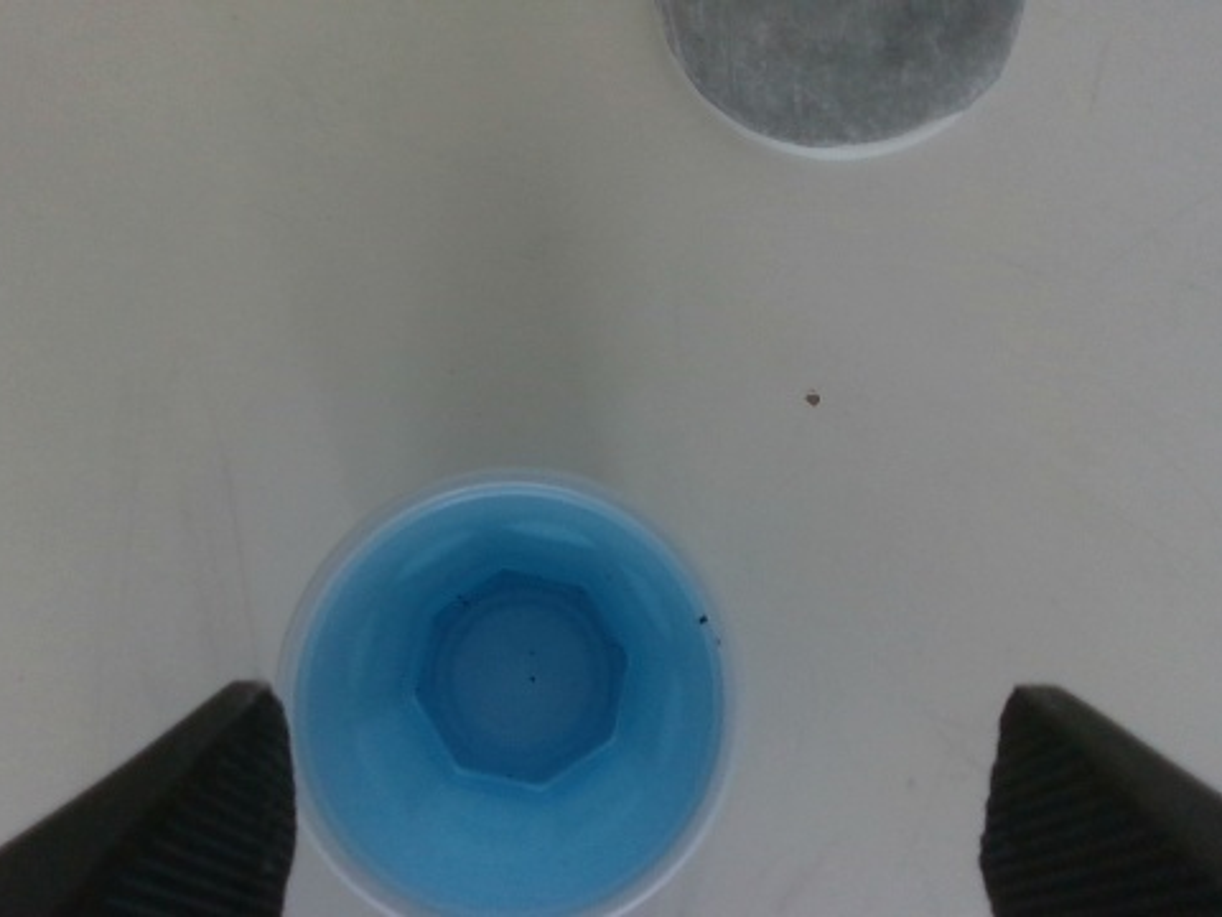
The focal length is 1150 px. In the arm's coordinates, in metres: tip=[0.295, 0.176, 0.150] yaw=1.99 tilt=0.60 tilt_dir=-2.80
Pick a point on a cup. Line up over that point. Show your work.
Cup: at (510, 689)
Spot straight below the gripper: (579, 767)
Offset right in the picture ≈ -0.015 m
Offset up in the picture ≈ 0.016 m
Picture right, in the arm's axes = (cos(yaw), sin(yaw)) = (cos(1.99), sin(1.99)) = (-0.407, 0.913)
Picture up, in the arm's axes = (-sin(yaw), cos(yaw)) = (-0.913, -0.407)
Move = offset right × picture right + offset up × picture up = -0.015 × (-0.407, 0.913) + 0.016 × (-0.913, -0.407) = (-0.009, -0.020) m
New position = tip + move = (0.295, 0.176) + (-0.009, -0.020) = (0.286, 0.156) m
Length of the move = √((-0.009)² + (-0.020)²) = 0.022 m
Lined up already (within 0.02 m)? 0.022 ≥ 0.02, so no
